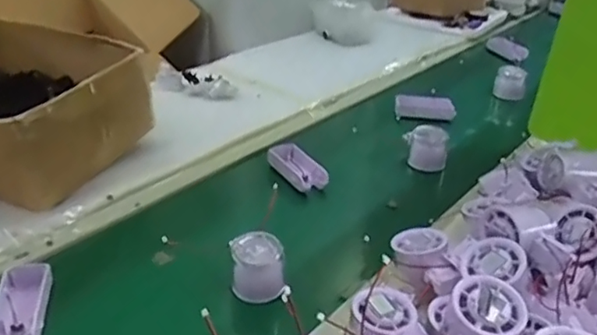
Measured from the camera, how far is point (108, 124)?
2.607ft

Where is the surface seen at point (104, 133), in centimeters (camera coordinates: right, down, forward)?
(-26.3, -4.6, 79.2)

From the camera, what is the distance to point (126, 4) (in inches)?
53.10

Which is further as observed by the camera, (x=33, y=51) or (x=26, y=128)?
(x=33, y=51)

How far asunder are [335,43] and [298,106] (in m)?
0.41

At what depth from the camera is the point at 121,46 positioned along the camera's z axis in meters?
0.88

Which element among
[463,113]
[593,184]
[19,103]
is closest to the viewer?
[593,184]

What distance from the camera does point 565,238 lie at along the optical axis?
0.58 metres

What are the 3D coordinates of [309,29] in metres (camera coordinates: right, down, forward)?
(0.028, -0.340, 1.449)

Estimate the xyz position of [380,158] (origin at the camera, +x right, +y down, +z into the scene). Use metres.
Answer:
(0.130, -0.014, 0.930)

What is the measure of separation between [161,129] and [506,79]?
670 millimetres

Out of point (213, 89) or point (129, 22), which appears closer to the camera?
point (213, 89)

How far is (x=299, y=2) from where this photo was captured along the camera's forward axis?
55.85 inches

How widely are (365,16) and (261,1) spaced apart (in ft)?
0.83

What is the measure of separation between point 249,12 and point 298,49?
5.98 inches

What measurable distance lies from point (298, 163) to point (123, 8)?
2.399 ft

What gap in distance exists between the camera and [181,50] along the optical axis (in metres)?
1.33

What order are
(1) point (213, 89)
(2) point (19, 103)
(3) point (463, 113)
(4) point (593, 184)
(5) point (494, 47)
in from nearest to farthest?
(4) point (593, 184)
(2) point (19, 103)
(1) point (213, 89)
(3) point (463, 113)
(5) point (494, 47)

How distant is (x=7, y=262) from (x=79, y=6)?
911 mm

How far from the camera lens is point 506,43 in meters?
1.36

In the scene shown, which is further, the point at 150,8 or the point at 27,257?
the point at 150,8

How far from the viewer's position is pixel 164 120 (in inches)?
43.77

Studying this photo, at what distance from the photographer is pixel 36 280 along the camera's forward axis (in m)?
0.60
